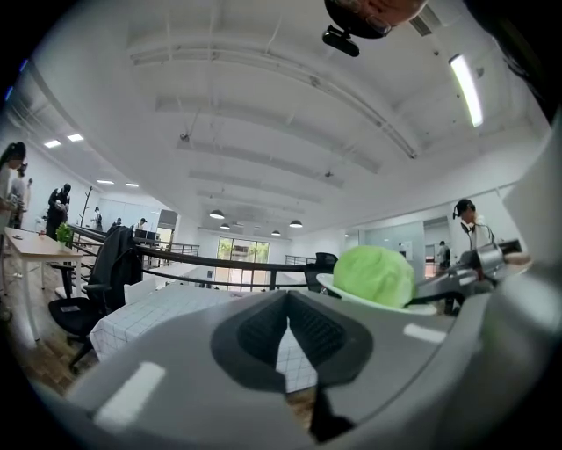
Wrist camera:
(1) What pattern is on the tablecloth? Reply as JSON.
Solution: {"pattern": "grid"}
(2) Need depth of the spot at pixel (x=218, y=200) from the camera. Reply in plain English.
Solution: The spot at pixel (x=218, y=200) sits about 18.6 feet away.
(3) Give me the range from the camera to the table near (x=171, y=310). Reply in plain English.
Solution: About 1.7 feet.
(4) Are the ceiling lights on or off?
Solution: On
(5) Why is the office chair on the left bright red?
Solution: The office chair on the left isn't red; it's black.
